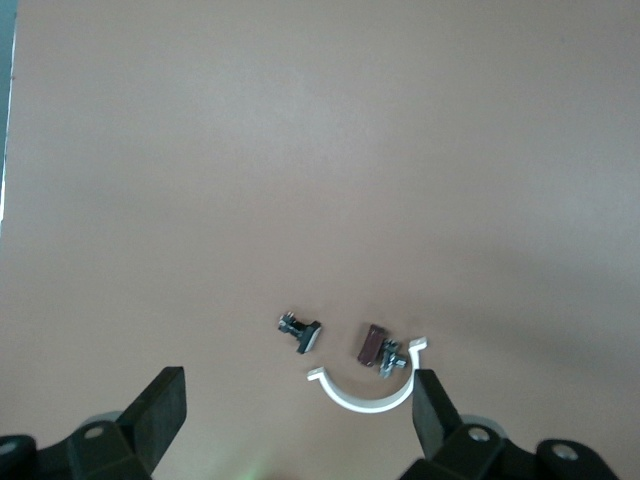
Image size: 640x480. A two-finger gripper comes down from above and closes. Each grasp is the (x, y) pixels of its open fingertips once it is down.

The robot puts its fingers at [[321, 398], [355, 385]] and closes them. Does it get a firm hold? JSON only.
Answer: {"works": true}

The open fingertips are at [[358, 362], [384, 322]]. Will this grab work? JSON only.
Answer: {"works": true}

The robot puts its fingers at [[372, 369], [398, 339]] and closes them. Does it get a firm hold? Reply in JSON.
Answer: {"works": true}

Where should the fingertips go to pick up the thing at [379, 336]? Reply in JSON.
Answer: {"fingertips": [[361, 366], [395, 332]]}

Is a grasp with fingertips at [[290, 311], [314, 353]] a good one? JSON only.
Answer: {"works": false, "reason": "slips"}

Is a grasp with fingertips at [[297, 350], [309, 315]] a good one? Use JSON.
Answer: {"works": true}

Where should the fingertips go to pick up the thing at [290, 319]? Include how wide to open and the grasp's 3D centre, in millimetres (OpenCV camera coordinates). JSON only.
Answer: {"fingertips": [[294, 353], [310, 311]], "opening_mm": 80, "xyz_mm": [-34, 145, 636]}

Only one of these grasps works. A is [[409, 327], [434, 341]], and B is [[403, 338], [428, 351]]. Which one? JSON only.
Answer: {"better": "B", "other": "slips"}

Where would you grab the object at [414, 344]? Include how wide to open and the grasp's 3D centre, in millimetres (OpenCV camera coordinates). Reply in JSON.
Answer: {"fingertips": [[402, 341], [426, 352]], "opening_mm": 39, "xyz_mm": [143, 161, 608]}

